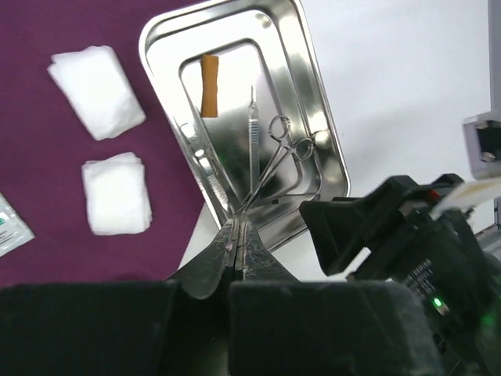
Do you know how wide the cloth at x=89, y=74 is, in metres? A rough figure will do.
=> roughly 0.05 metres
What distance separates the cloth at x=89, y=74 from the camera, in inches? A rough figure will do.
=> roughly 10 inches
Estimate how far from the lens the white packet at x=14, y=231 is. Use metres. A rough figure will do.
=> roughly 0.27 metres
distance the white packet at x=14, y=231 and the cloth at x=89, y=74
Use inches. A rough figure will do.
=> roughly 6 inches
